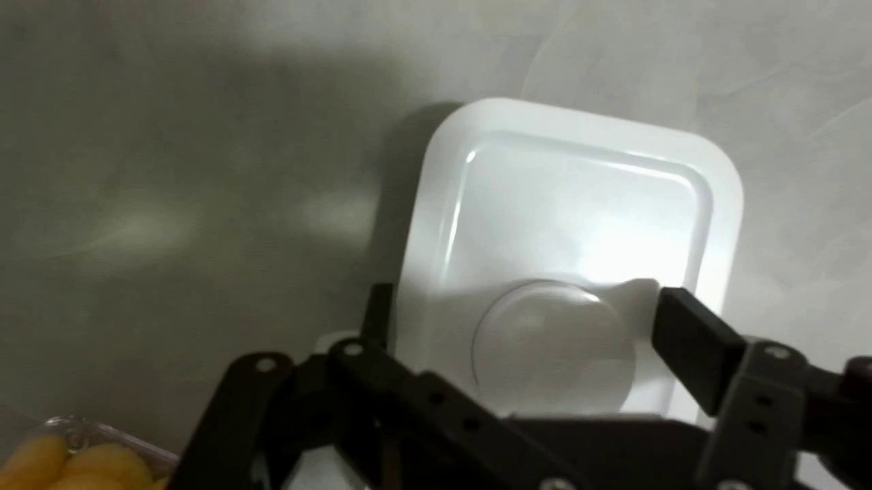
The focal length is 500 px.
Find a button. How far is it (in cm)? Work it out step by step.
Pixel: (554, 348)
Opposite edges: (471, 349), (633, 349)
Apparent size = 633 − 471 = 162 px
Real size ≈ 5.4 cm
Depth = focal length × real size ÷ apparent size = 500 × 5.4 ÷ 162 = 16.7 cm
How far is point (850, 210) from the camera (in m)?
0.20
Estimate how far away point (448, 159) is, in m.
0.16
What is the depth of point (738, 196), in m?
0.17
